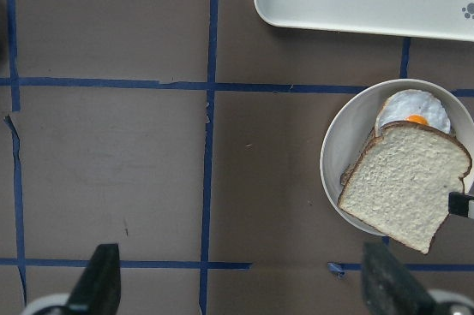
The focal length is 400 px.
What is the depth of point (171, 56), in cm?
48.5
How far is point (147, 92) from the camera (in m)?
0.490
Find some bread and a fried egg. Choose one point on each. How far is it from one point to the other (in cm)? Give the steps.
Bread: at (405, 174), depth ≈ 47.2 cm
Fried egg: at (416, 105), depth ≈ 47.8 cm
Offset across the image ≈ 8.3 cm
Depth offset = 47.8 - 47.2 = 0.6 cm
Distance = √(offset across the image² + depth offset²) = √(8.3² + 0.6²) = 8.3 cm
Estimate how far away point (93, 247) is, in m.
0.518
